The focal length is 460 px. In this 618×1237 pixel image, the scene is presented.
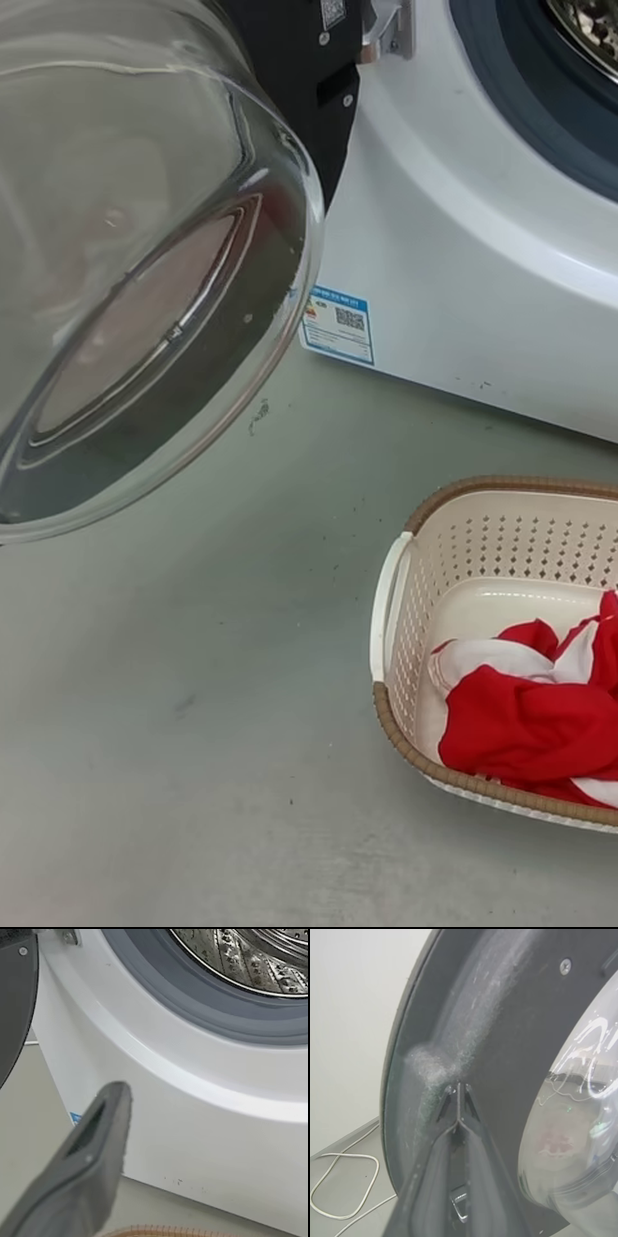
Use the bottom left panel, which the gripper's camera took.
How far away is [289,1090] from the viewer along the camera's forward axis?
470mm

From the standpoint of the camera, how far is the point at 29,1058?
1.180m

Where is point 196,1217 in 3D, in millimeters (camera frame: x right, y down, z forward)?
(62, 199, 687)

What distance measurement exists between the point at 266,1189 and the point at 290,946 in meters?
0.425

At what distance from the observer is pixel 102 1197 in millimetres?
93

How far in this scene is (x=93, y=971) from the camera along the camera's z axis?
530mm

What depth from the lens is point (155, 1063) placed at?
549 mm

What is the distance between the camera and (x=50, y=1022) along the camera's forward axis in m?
0.597

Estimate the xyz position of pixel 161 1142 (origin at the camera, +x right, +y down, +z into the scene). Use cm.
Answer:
(1.0, 8.1, 63.1)

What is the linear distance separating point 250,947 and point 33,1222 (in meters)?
0.742

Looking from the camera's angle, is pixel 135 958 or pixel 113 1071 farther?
pixel 113 1071

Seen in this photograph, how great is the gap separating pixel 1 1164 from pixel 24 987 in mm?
491

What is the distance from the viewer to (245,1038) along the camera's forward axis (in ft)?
1.527

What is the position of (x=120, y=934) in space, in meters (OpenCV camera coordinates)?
(-0.034, -0.151, 0.477)

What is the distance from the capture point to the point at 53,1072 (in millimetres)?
664

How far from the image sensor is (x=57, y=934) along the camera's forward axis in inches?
20.32

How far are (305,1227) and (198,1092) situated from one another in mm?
227

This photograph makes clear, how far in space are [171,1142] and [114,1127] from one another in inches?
20.48

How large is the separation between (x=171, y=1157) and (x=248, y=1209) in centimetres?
12.5
